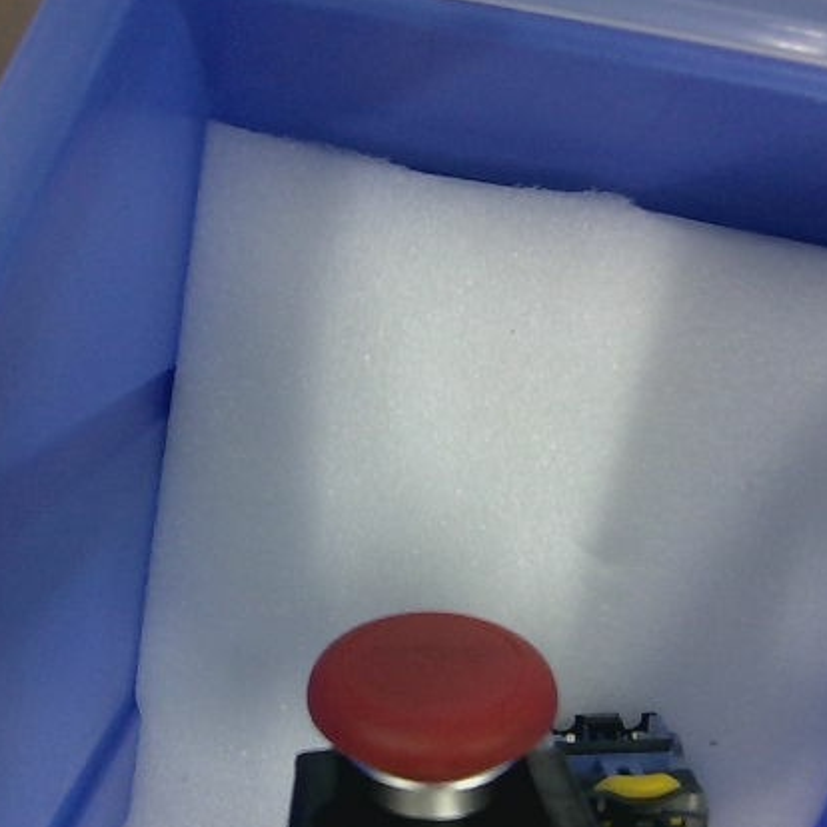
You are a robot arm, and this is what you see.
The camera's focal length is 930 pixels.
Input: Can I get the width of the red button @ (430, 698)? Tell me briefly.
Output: 1.6 in wide.
